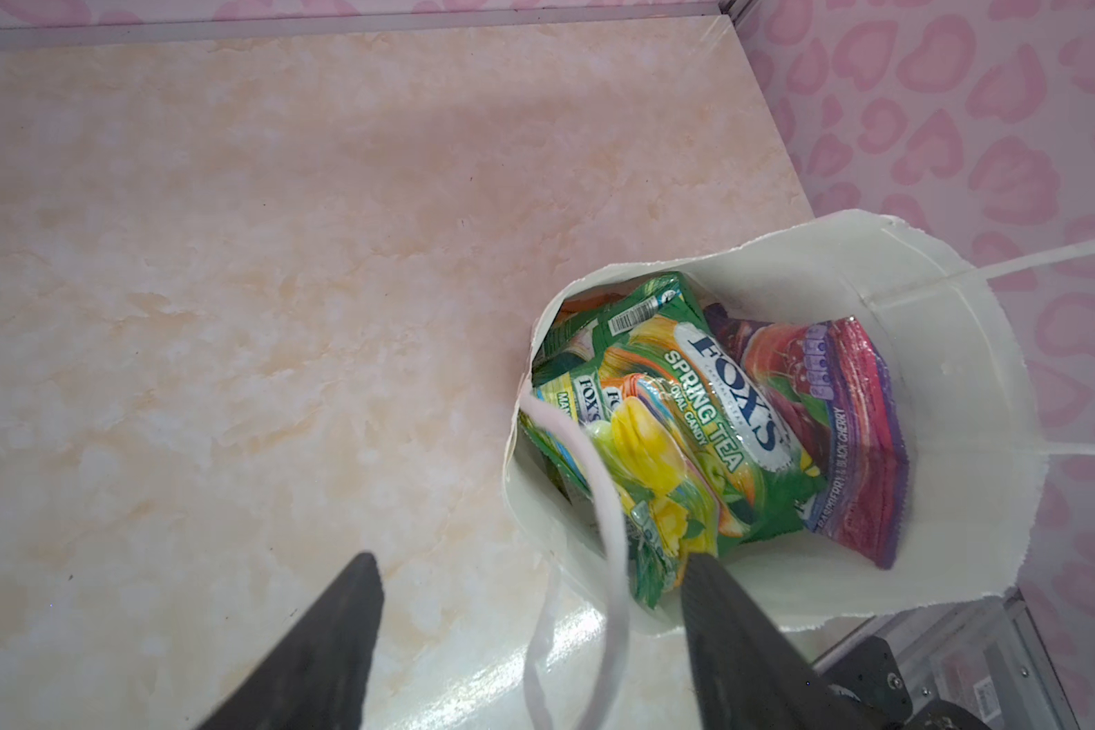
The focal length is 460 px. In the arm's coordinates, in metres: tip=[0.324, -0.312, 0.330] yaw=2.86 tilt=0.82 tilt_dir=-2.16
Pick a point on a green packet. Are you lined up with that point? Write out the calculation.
Green packet: at (715, 475)
Where the gripper would land, going straight down: (406, 499)
Gap right in the picture ≈ 0.150 m
Gap up in the picture ≈ 0.017 m
Picture right, in the arm's axes = (cos(yaw), sin(yaw)) = (cos(2.86), sin(2.86)) = (-0.961, 0.278)
Picture up, in the arm's axes = (-sin(yaw), cos(yaw)) = (-0.278, -0.961)
Move = gap right · picture right + gap up · picture up = 0.150 · (-0.961, 0.278) + 0.017 · (-0.278, -0.961) = (-0.149, 0.025) m
New position = tip + move = (0.324, -0.312) + (-0.149, 0.025) = (0.175, -0.287) m
Length of the move = √((-0.149)² + 0.025²) = 0.151 m
Lined up (within 0.02 m)? 0.151 ≥ 0.02, so no
